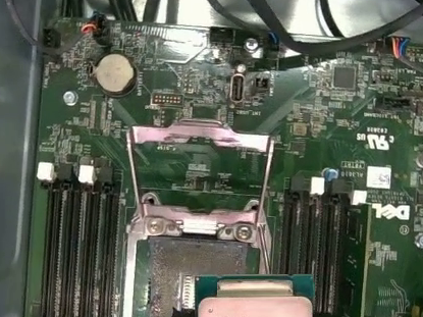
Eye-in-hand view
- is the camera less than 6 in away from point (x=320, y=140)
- no
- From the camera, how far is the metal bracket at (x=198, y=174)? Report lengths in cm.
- 21.9 cm
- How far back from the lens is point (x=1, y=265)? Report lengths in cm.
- 19.7 cm
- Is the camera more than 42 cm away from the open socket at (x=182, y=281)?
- no
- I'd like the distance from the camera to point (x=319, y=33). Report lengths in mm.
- 234 mm
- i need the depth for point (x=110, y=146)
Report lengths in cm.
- 22.1 cm
